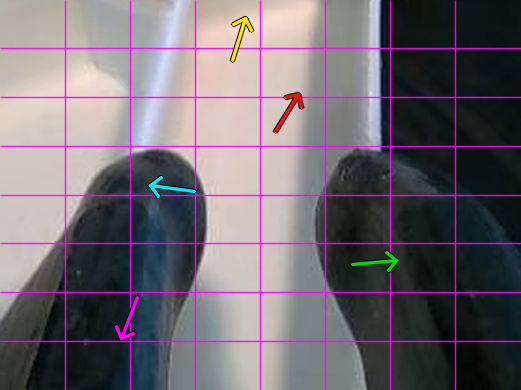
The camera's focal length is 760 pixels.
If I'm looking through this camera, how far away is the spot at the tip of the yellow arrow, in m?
About 0.213 meters.
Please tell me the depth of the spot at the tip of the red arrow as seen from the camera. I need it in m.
About 0.196 meters.
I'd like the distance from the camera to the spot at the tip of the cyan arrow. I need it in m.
The camera is 0.084 meters from the spot at the tip of the cyan arrow.
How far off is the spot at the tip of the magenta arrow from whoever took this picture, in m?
Approximately 0.064 meters.
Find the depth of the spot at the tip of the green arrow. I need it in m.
The depth is 0.076 meters.
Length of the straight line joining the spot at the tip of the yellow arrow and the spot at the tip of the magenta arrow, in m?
Around 0.162 meters.
